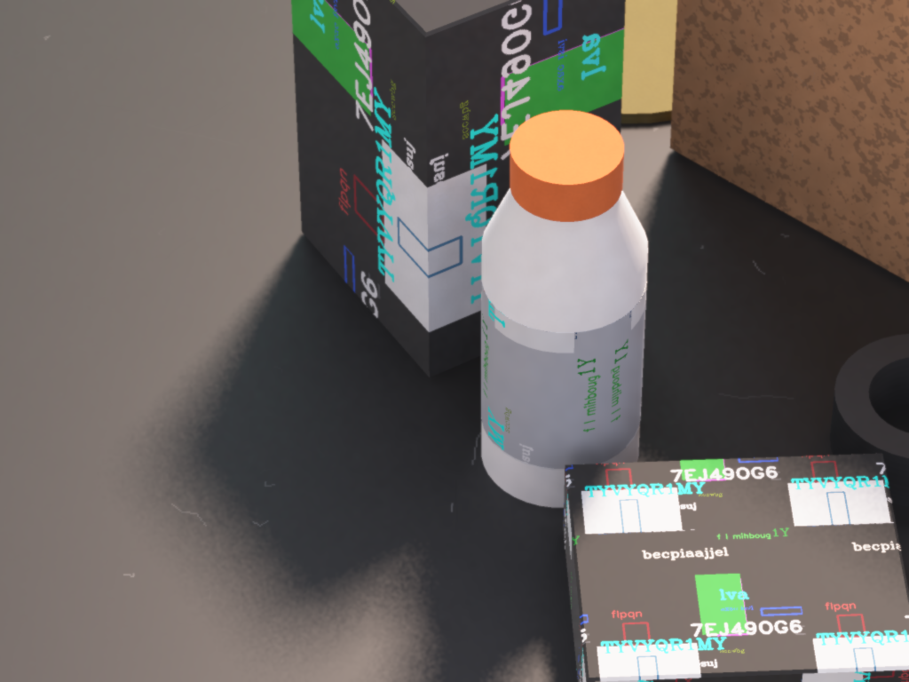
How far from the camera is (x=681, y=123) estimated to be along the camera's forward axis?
1.088 metres

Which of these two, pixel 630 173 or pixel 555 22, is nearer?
pixel 555 22

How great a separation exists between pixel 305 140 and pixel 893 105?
0.565 feet

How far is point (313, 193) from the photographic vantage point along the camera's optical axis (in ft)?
3.447

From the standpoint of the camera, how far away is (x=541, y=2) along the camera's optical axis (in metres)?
0.954

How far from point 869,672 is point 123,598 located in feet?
0.673

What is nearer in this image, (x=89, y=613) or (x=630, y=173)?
(x=89, y=613)

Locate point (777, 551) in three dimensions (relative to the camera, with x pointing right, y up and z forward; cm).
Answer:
(8.6, -5.6, 93.9)

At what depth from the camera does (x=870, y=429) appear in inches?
38.71

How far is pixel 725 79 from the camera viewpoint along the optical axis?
1062 millimetres

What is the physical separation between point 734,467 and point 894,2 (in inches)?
5.58

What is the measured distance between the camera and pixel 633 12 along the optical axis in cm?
114.3

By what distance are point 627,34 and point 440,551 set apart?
0.758ft

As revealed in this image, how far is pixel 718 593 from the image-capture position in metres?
0.928

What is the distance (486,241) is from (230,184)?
0.163 metres

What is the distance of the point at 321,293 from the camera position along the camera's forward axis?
3.453ft

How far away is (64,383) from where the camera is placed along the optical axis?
3.363ft

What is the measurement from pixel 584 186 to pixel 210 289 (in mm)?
176

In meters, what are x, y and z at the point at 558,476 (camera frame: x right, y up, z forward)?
(0.029, -0.038, 0.979)

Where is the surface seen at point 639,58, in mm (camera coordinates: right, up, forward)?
(59, 90, 1126)
